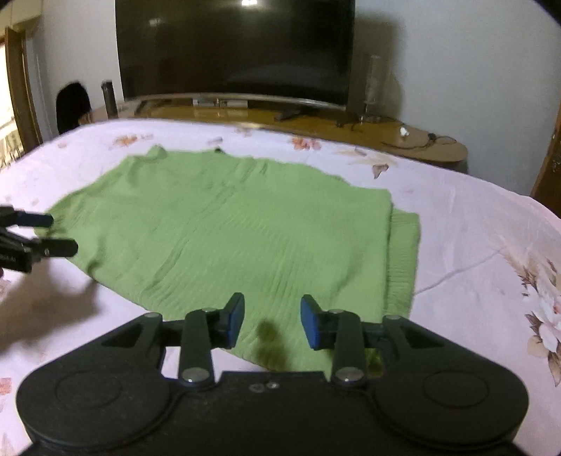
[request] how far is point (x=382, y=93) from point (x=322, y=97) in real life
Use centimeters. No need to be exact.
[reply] 27 centimeters
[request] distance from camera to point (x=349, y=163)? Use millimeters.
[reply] 402 millimeters
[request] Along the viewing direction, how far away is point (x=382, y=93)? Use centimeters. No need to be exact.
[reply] 88 centimeters
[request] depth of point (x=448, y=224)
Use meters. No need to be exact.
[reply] 0.29 meters
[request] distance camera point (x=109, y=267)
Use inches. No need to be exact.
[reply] 8 inches
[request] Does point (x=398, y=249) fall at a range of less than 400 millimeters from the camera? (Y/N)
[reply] Y
